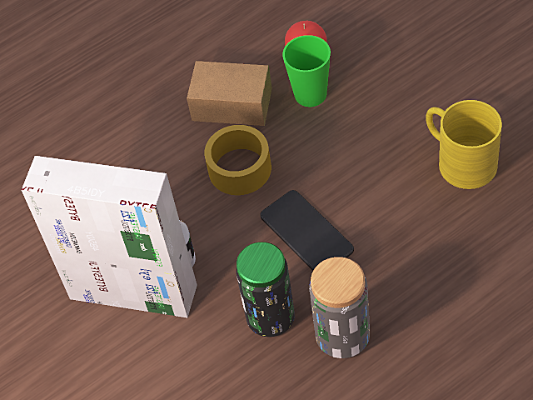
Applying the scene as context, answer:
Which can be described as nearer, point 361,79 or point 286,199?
point 286,199

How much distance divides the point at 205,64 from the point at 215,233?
0.282 metres

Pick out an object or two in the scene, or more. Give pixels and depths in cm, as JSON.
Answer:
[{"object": "jar", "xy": [265, 289], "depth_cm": 163.7}]

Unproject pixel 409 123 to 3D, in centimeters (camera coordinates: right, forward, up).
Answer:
(21.9, 193.0, 11.7)

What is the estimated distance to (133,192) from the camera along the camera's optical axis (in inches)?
61.48

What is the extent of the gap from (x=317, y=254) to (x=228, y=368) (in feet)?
0.698

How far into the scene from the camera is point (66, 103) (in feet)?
6.613

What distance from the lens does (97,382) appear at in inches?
68.19

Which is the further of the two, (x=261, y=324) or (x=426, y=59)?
(x=426, y=59)

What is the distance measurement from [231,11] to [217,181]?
36.2 centimetres

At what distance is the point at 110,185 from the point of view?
61.87 inches

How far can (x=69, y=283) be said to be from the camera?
69.63 inches

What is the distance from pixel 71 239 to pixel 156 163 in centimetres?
30.6

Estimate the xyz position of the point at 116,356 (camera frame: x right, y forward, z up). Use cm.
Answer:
(-20.9, 175.2, -21.7)

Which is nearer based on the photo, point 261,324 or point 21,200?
point 261,324

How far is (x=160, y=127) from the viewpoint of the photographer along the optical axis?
197.0 centimetres

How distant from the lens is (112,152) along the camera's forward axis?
1952 mm

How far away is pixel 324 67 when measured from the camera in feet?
6.203
